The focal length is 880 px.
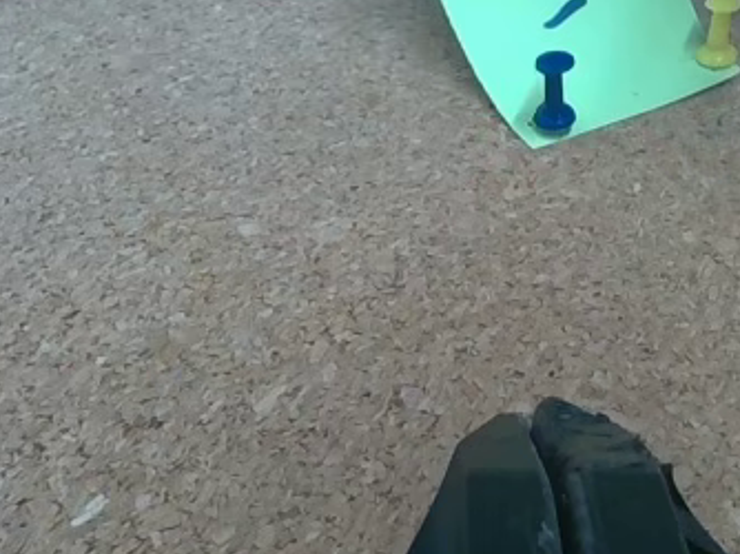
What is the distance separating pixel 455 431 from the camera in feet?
0.36

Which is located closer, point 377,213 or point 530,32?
point 377,213

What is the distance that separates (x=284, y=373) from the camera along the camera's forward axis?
0.387ft

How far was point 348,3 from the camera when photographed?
19.9 centimetres

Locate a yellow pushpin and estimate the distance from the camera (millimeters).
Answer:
(721,27), 168 millimeters

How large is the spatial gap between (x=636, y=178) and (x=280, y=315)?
0.215ft

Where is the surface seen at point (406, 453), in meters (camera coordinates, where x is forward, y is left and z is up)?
(0.107, -0.005, -0.022)

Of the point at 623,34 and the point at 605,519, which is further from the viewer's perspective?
the point at 623,34

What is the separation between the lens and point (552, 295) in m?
0.13

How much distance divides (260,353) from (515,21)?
9.2 centimetres

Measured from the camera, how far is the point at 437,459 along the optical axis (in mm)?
106

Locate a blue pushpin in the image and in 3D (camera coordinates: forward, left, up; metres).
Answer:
(557,91), at (0.156, -0.033, 0.033)

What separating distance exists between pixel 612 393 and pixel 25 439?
75mm

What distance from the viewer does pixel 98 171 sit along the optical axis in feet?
0.51

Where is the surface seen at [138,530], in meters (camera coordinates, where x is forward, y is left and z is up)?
(0.101, 0.026, -0.029)

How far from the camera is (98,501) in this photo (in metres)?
0.10

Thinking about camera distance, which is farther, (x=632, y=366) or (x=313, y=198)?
(x=313, y=198)

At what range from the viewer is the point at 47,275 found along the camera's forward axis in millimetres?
135

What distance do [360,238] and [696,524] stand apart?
0.246 feet
